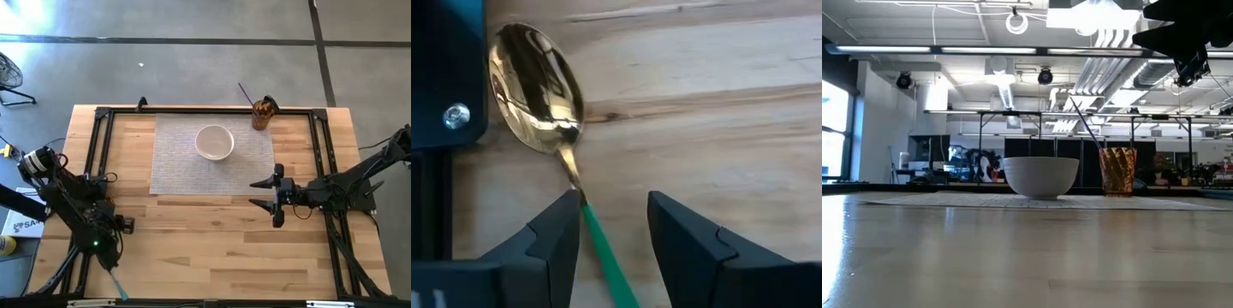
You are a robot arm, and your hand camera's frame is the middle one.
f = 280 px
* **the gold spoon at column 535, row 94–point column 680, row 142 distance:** 66 millimetres.
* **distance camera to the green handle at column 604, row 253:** 116 millimetres.
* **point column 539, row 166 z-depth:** 122 millimetres.
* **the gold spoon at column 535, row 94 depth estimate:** 114 millimetres.
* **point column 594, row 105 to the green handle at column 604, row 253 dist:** 65 millimetres.
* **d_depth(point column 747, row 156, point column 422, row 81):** 26 millimetres.
